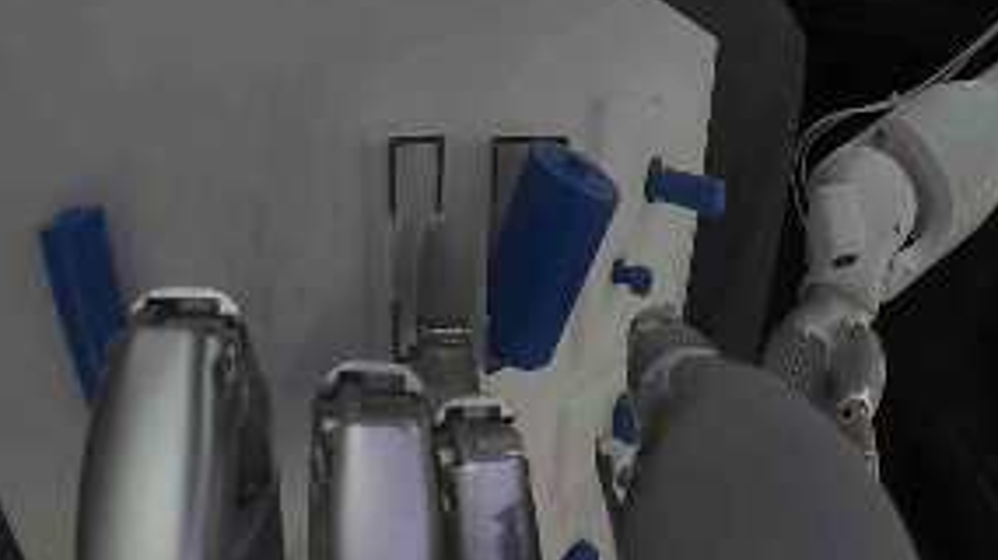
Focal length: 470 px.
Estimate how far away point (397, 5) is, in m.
0.120
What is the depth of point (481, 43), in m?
0.147
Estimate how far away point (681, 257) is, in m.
0.326
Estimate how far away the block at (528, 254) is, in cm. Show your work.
True size ≈ 3.1 cm
Opposite edges: (494, 241), (585, 278)
Size in pixels = sqrt((585 - 494)^2 + (278 - 241)^2) = 98 px
Distance = focal length * true size / size in pixels = 470 * 3.1 / 98 = 14.9 cm
